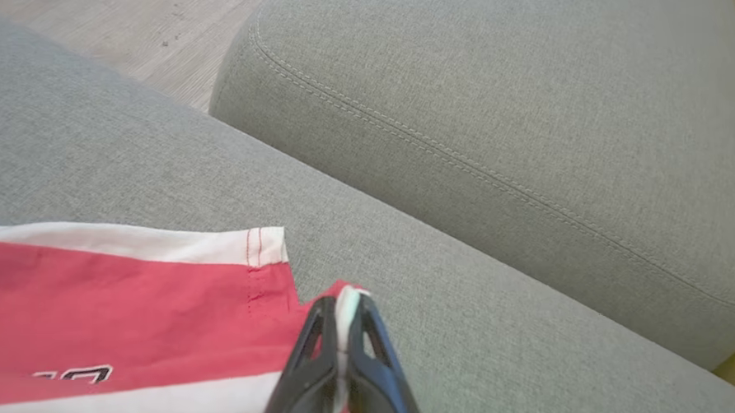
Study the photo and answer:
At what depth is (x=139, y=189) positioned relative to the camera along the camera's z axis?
207 mm

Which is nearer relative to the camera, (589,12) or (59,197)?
(59,197)

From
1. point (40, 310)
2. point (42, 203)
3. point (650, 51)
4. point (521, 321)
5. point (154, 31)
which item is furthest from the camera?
point (154, 31)

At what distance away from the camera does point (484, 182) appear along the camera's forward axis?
34.4 cm

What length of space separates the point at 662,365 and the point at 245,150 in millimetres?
284

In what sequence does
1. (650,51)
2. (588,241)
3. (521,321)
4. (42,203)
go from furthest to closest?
1. (650,51)
2. (588,241)
3. (521,321)
4. (42,203)

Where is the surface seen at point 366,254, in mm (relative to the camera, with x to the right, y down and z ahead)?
(-1, 26, 222)

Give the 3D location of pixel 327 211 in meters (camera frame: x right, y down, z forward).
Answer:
(-0.023, 0.003, 0.237)

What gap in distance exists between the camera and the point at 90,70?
0.865 feet

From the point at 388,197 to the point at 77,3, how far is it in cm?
87.0

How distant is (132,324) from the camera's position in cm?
15.2

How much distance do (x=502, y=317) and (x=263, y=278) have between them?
0.132 meters

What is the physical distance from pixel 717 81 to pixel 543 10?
225 mm

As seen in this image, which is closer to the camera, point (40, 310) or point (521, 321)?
point (40, 310)

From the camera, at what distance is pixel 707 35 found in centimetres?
55.2

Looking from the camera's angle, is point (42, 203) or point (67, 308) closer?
point (67, 308)

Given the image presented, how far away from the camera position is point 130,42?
811 millimetres

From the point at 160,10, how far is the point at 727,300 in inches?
40.58

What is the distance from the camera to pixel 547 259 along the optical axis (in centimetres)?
35.0

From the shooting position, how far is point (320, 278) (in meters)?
0.201

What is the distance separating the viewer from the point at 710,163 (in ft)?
1.296

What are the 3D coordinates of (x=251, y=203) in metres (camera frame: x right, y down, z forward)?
(-0.064, -0.002, 0.223)

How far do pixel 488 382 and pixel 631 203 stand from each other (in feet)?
0.771
